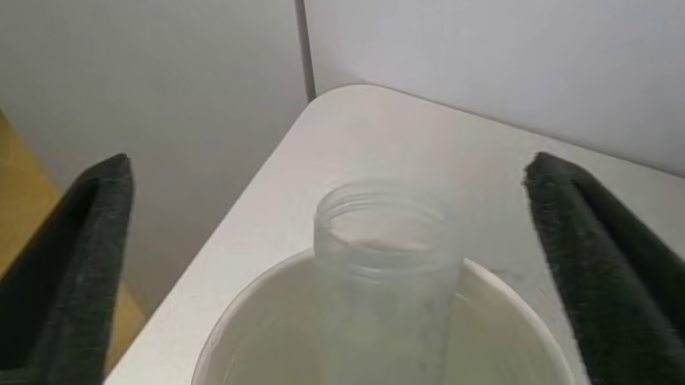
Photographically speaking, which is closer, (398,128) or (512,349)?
(512,349)

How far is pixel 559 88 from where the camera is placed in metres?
0.276

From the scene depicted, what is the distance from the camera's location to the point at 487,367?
0.507 feet

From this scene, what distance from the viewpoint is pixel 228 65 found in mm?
394

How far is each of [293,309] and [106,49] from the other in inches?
14.60

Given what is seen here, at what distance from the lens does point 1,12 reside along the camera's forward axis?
20.06 inches

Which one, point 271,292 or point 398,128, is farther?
point 398,128

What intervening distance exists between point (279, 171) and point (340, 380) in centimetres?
16.1

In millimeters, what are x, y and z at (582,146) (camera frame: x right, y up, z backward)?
(106, 20, -295)

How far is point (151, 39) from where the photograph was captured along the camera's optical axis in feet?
1.383

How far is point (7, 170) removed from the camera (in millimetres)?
1386

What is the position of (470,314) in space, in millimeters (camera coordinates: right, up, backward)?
(31, -30, -159)

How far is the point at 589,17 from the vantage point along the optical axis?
0.245m

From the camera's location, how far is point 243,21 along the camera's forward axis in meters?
0.351

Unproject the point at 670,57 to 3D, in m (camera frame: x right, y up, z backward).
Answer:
(0.118, 0.049, -0.243)

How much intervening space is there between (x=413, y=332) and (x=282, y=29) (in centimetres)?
21.9

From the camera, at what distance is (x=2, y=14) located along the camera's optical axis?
1.675 feet

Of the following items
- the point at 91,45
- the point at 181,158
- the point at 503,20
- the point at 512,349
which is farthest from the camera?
the point at 181,158

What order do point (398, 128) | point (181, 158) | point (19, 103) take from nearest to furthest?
point (398, 128) → point (181, 158) → point (19, 103)

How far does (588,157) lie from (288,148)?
5.29 inches

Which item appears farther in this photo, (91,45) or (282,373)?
(91,45)

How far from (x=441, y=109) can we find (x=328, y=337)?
6.89 inches

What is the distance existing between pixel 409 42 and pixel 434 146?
4.9 centimetres
